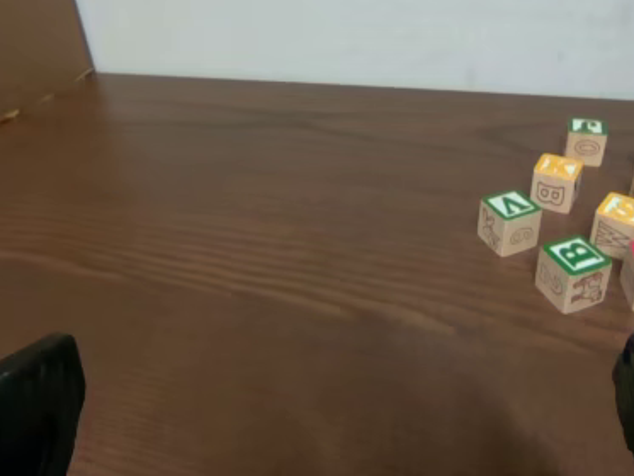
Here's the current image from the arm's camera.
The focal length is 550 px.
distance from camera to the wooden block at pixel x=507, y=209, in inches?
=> About 14.4 inches
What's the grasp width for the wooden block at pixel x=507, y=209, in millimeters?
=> About 40 millimeters
